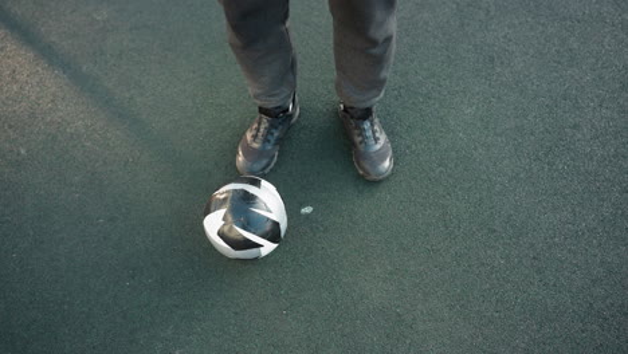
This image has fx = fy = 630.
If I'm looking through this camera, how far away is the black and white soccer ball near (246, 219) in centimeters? 164 centimetres.
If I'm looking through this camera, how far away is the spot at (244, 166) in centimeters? 190 centimetres.
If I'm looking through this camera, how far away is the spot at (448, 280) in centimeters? 177 centimetres.
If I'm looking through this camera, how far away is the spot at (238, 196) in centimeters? 166 centimetres.
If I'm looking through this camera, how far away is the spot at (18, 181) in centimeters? 195 centimetres.
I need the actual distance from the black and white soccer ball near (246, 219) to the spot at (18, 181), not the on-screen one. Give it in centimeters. 81 centimetres.
